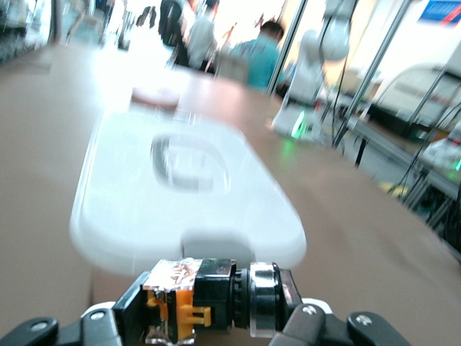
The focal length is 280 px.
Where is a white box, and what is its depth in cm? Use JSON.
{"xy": [180, 194], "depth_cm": 30.3}
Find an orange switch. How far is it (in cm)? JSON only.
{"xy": [192, 298], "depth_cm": 12.9}
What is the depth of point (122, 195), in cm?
27.3
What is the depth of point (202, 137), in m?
0.45
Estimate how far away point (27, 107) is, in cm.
69.7
